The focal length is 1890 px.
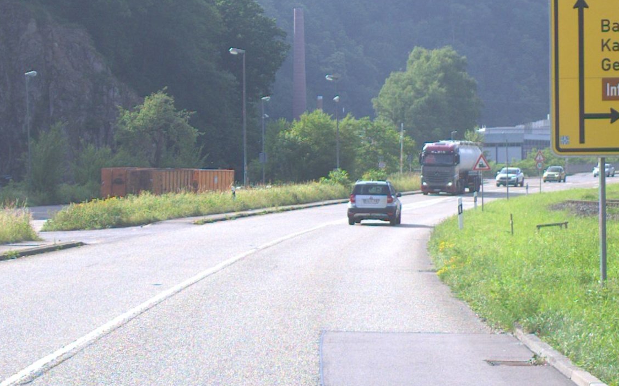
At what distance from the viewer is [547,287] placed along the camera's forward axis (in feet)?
77.2

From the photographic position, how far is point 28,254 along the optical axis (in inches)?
1466

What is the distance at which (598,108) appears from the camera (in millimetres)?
21598

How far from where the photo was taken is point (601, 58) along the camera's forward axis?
70.7 feet

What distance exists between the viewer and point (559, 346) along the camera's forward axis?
18.0m

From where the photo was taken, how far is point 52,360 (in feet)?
53.9

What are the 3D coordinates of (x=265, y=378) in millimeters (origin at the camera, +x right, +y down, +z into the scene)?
(-360, 1501, 15311)

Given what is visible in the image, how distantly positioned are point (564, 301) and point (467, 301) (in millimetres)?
5069

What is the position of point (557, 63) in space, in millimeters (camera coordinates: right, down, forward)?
(2828, -1473, 21624)

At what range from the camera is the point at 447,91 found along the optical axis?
71.4 feet

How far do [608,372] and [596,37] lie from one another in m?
7.40

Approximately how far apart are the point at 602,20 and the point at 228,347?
249 inches

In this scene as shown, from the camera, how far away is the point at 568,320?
19147 mm

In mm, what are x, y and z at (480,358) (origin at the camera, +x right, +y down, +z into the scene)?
(1592, 1533, 17564)

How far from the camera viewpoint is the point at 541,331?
19.2m

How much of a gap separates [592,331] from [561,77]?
180 inches

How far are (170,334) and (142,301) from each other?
17.2ft
